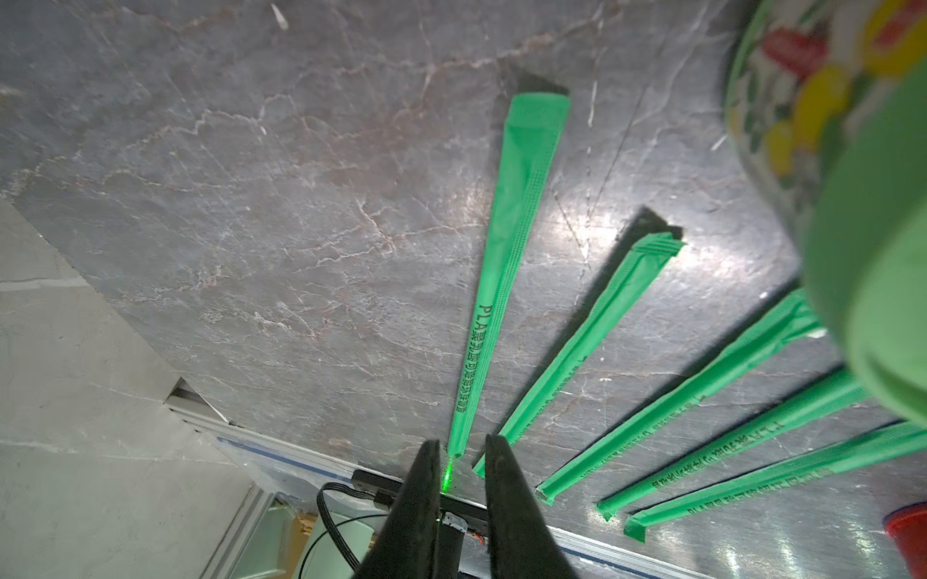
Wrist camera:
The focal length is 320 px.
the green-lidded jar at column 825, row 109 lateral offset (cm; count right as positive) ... +4.2
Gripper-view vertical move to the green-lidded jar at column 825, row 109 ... up
